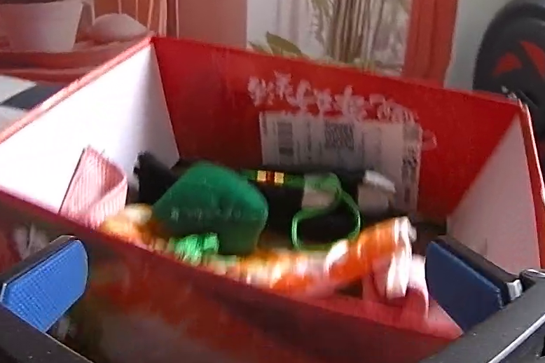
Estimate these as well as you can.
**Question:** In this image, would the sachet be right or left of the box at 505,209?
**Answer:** Left

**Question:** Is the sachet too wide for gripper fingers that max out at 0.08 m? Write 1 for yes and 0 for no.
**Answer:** 0

